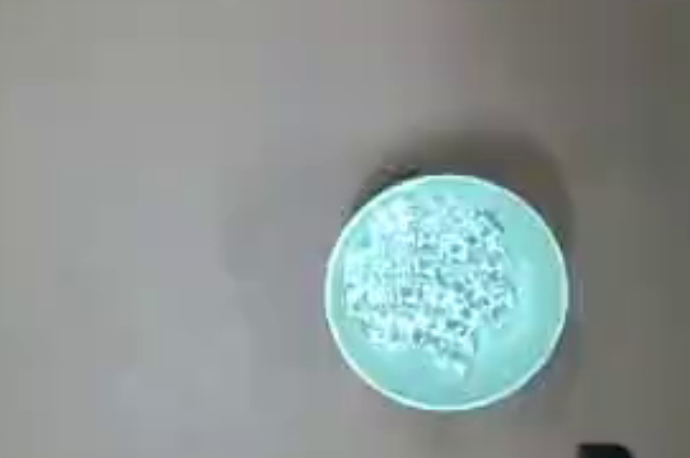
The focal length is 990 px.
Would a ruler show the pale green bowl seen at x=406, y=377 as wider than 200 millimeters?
no
